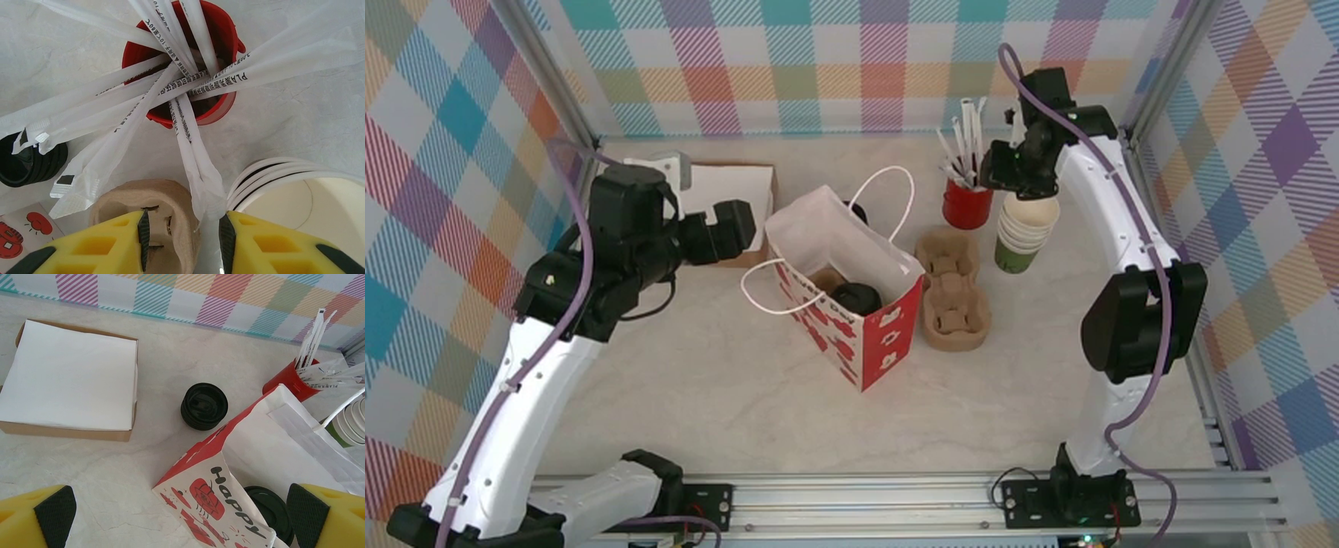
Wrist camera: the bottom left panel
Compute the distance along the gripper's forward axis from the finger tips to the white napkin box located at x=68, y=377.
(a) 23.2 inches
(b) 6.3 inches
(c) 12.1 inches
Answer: c
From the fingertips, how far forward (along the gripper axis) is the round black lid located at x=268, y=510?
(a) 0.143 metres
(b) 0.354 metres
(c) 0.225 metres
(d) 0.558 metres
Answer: a
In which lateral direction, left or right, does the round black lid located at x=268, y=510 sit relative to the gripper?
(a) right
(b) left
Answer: a
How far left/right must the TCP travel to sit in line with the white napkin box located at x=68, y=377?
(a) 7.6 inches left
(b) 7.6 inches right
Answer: a
